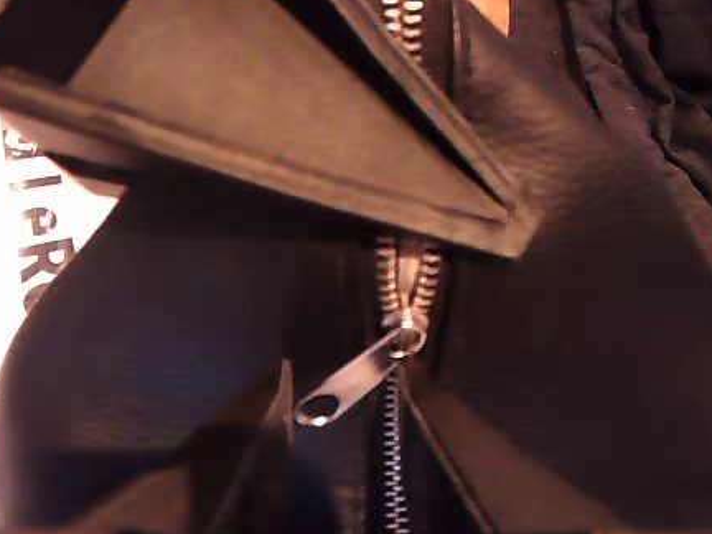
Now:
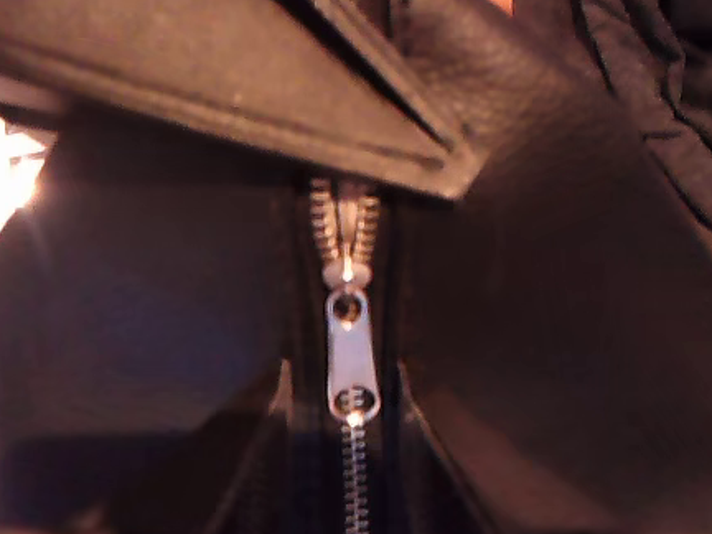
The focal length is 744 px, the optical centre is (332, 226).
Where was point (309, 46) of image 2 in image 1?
[389, 112]
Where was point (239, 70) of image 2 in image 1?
[325, 134]
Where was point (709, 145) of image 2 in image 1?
[697, 185]
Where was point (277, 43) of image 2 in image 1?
[360, 109]
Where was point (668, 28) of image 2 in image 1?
[658, 72]
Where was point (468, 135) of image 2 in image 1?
[527, 198]
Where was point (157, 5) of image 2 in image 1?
[249, 72]
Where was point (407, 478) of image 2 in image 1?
on the gripper
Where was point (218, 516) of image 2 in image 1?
on the gripper
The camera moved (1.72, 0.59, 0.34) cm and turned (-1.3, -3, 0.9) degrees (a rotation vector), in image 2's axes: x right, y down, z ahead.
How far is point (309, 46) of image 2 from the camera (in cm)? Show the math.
In image 1: (389, 112)
Lens distortion: small
With the camera's turn undone = (389, 112) rotated by (1.3, 3, -0.9) degrees = (427, 93)
Parallax in x = 427 - 309 = 118 px
Pixels from centre = 427 - 332 = 95 px
Depth = (focal length * move right - pixels from centre * move ahead) / parallax = (744 * 1.72 - 95 * 0.34) / 118 = (1279.68 - 32.3) / 118 = 1247.38 / 118 = 10.6 cm
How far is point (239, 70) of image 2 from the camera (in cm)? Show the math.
In image 1: (325, 134)
Lens distortion: small
With the camera's turn undone = (325, 134) rotated by (1.3, 3, -0.9) degrees = (362, 117)
Parallax in x = 362 - 239 = 123 px
Pixels from centre = 362 - 332 = 30 px
Depth = (focal length * move right - pixels from centre * move ahead) / parallax = (744 * 1.72 - 30 * 0.34) / 123 = (1279.68 - 10.2) / 123 = 1269.48 / 123 = 10.3 cm
